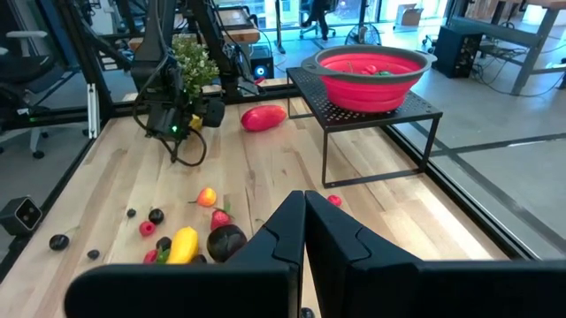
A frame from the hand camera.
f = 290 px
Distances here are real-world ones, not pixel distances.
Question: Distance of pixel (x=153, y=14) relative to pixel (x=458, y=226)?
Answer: Approximately 64.2cm.

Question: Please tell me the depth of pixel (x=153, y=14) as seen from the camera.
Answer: Approximately 52.2cm.

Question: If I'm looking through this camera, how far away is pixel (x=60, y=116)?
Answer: Approximately 83.0cm.

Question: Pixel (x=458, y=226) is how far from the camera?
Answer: Approximately 45.8cm.

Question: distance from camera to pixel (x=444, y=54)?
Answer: Approximately 302.6cm.

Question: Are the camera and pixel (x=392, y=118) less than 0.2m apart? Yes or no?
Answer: No.

